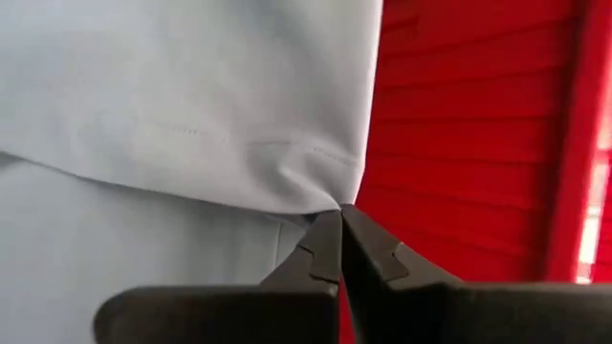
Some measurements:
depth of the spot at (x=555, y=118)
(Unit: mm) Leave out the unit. 188
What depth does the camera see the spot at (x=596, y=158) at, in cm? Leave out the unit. 16.9
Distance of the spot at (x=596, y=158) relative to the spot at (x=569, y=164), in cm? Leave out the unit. 1.2
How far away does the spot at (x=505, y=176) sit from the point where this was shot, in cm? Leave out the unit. 20.6
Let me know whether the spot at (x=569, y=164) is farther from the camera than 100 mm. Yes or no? yes
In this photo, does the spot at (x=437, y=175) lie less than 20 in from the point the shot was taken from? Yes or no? yes
